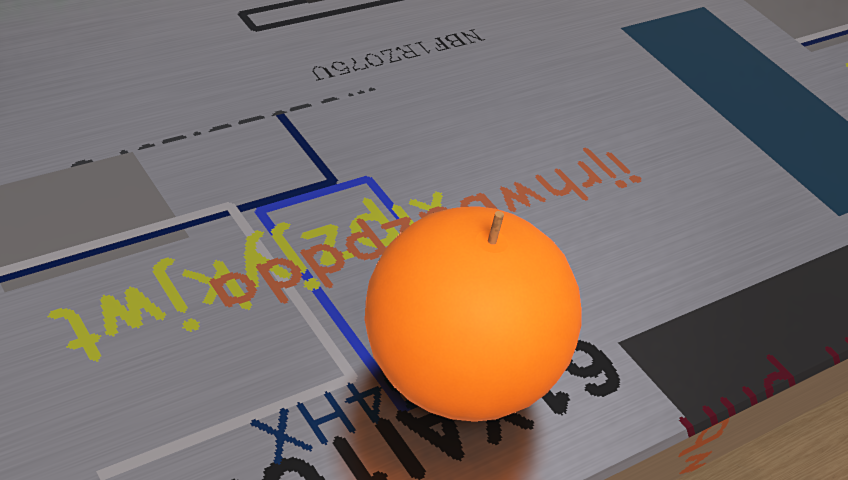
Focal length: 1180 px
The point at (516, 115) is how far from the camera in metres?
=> 0.463 metres
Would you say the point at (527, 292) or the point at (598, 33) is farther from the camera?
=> the point at (598, 33)
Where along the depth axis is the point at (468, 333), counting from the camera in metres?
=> 0.311 metres
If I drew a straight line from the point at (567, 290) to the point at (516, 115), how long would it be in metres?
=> 0.151 metres
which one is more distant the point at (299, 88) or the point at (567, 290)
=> the point at (299, 88)
